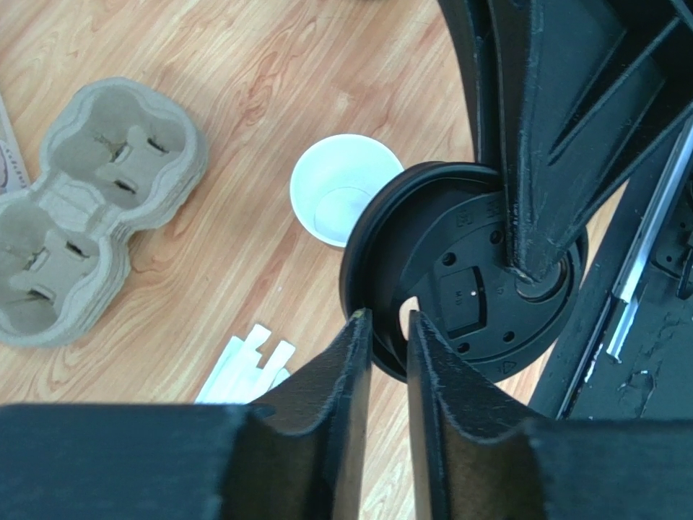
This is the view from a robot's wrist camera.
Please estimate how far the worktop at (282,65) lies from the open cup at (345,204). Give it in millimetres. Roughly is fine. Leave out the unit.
157
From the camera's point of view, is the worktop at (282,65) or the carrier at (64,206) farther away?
worktop
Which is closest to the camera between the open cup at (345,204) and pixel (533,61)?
pixel (533,61)
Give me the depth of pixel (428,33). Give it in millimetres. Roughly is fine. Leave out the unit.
485
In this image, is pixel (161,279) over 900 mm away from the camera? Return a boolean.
false
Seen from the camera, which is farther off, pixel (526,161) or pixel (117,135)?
pixel (117,135)
